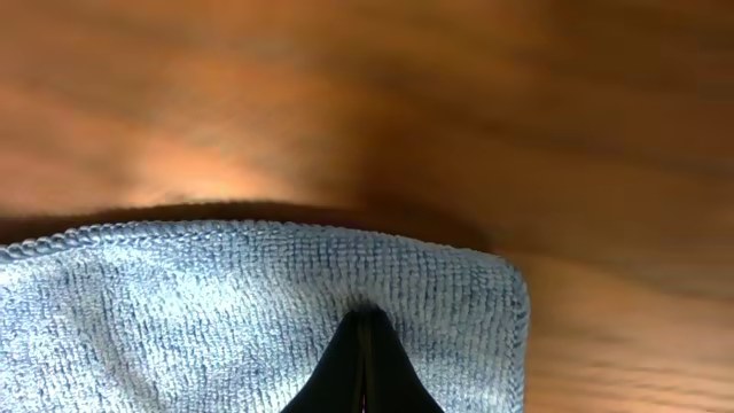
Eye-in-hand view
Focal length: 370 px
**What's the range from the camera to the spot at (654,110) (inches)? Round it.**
That's 3 inches.

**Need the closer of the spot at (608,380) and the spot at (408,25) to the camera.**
Should be the spot at (408,25).

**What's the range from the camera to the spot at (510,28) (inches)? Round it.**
The depth is 3 inches.

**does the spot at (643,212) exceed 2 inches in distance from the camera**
Yep

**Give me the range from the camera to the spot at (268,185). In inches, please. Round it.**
Around 3 inches.

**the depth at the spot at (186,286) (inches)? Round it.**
4 inches or so.

